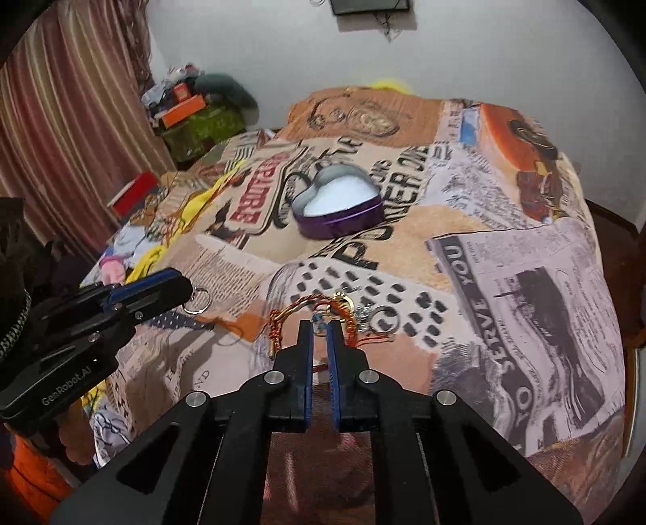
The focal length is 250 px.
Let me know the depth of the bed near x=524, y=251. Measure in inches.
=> 7.9 in
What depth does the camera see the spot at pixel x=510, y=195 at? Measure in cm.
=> 27.2 cm
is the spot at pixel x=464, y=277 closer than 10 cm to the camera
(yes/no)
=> no
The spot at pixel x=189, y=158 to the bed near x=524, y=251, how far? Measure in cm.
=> 185.0 cm
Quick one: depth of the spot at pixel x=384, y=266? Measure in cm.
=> 19.9 cm
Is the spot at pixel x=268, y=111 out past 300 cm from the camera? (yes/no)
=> no
